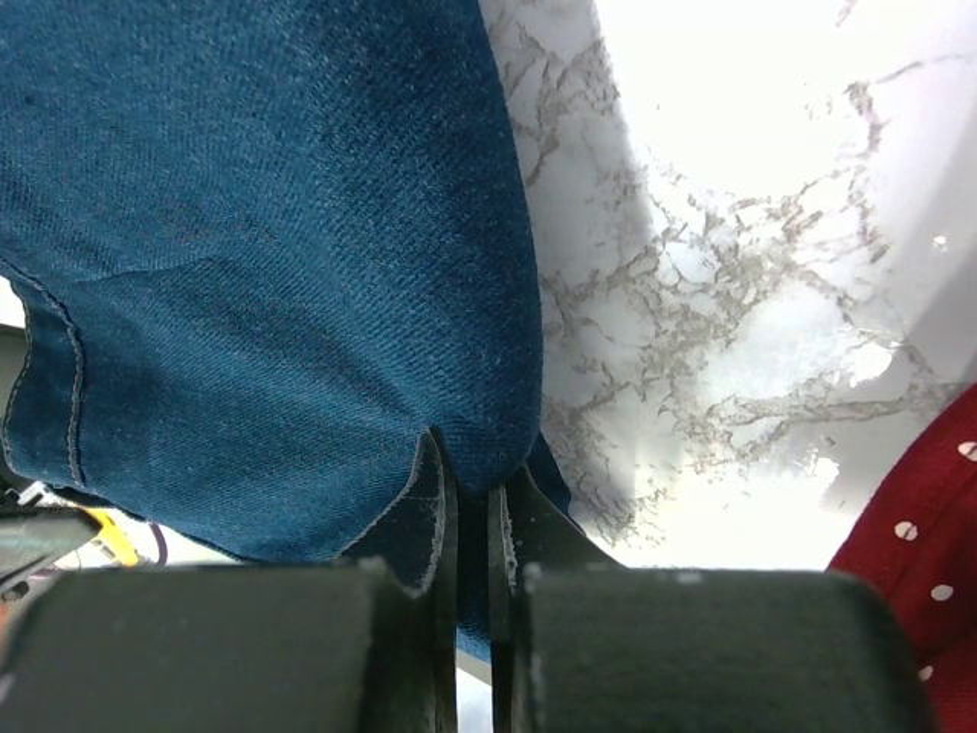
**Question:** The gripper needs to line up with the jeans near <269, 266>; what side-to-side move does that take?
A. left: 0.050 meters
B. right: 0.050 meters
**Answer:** A

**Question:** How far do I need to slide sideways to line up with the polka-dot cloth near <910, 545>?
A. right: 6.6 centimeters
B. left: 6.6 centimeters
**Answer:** A

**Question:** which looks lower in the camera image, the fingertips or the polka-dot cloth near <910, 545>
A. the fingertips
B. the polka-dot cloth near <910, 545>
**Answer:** B

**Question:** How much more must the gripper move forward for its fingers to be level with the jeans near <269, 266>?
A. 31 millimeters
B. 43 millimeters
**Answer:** A

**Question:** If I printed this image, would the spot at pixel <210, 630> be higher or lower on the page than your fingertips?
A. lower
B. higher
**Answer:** A

